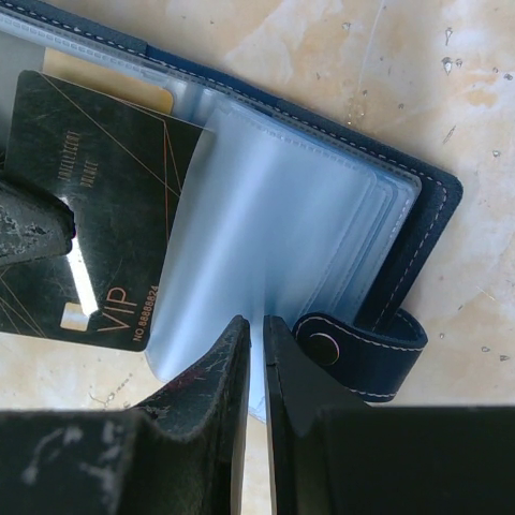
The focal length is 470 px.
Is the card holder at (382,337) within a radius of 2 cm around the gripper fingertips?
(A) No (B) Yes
(A)
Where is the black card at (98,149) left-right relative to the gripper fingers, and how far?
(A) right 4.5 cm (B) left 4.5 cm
(B)
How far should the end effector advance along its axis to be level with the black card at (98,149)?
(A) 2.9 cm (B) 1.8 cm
(A)
